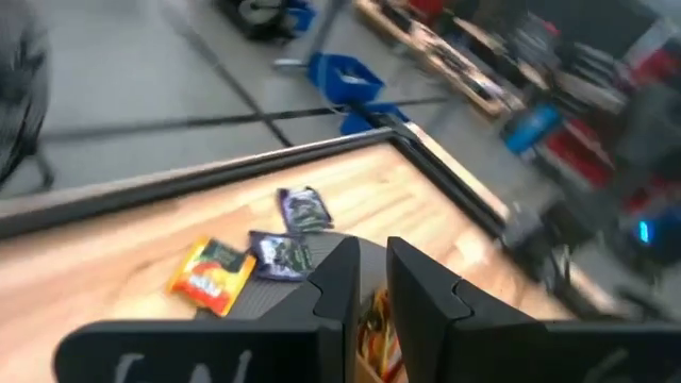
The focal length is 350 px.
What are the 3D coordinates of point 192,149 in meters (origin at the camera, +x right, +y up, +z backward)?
(-0.741, 0.222, -1.684)

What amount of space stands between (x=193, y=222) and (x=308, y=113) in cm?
217.9

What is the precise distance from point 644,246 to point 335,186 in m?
3.970

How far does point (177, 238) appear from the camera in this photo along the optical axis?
1.190ft

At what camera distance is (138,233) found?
0.346 m

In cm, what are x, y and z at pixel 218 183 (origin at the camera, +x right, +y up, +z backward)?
(-15.9, 1.4, -43.9)

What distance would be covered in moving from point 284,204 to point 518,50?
15.145 feet

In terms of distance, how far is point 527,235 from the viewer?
2.161 ft

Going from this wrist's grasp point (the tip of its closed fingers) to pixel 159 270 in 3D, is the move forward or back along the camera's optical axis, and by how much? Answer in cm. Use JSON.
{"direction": "forward", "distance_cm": 22.1}

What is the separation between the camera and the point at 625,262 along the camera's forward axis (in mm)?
3265

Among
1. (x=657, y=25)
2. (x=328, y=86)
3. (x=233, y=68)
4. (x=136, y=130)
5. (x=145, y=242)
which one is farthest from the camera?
(x=657, y=25)

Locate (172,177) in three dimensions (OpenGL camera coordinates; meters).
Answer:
(-0.197, 0.020, -0.397)

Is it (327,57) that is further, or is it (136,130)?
(327,57)

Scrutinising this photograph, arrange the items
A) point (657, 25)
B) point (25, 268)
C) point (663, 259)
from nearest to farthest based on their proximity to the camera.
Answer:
point (25, 268), point (663, 259), point (657, 25)

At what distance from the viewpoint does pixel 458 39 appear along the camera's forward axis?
4263 mm

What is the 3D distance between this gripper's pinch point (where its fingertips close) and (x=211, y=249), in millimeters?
298

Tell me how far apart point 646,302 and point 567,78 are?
7.370ft

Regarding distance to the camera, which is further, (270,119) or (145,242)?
(270,119)

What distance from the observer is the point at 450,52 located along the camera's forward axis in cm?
219.2

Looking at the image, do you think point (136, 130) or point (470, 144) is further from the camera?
point (470, 144)

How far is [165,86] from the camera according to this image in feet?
6.317

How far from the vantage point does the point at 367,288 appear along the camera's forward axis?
436mm

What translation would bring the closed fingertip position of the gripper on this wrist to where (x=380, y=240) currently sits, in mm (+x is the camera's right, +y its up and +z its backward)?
(45, -50, -406)

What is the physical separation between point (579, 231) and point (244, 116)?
188.1 cm

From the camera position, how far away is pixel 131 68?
6.203 ft

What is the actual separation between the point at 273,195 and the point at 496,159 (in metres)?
3.636

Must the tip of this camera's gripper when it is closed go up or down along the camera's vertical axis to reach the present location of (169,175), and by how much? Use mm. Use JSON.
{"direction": "up", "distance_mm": 42}
